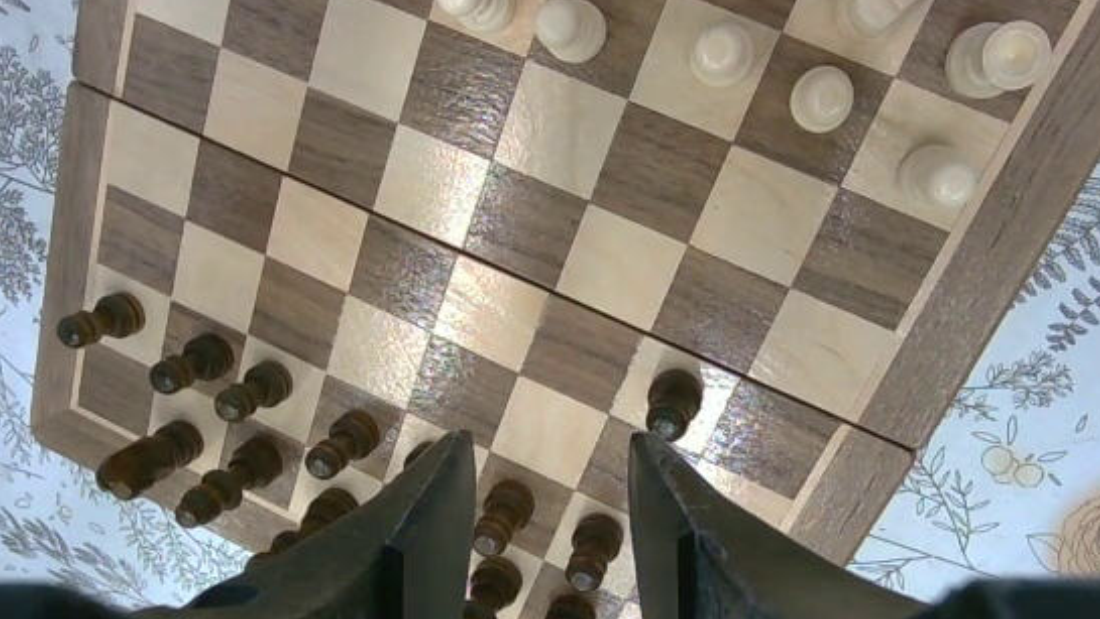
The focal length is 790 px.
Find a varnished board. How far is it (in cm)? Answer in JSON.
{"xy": [792, 269], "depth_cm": 21.8}
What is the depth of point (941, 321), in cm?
21.3
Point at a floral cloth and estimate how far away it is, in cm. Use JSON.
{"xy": [1056, 466], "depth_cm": 24.2}
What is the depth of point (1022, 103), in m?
0.193
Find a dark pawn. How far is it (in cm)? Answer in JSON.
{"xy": [118, 313], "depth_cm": 26.8}
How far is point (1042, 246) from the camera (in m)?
0.202
